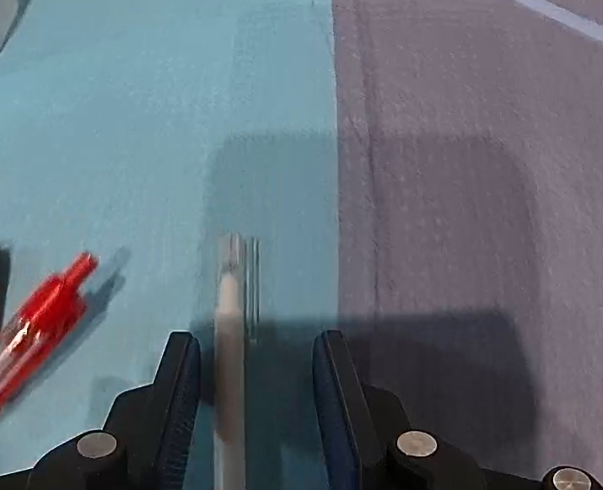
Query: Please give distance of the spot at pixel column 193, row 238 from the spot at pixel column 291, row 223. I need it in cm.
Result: roughly 2.7 centimetres
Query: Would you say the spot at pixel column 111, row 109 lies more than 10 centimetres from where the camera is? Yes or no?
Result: Yes
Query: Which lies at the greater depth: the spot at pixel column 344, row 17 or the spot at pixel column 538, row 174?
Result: Looks like the spot at pixel column 344, row 17.
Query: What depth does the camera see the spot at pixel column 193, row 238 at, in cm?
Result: Depth: 14.1 centimetres.
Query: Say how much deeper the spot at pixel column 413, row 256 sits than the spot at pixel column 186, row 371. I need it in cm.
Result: Just about 3.5 centimetres.
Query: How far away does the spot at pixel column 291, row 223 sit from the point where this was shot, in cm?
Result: 14.2 centimetres from the camera.
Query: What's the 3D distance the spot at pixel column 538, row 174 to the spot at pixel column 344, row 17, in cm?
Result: I get 8.5 centimetres.
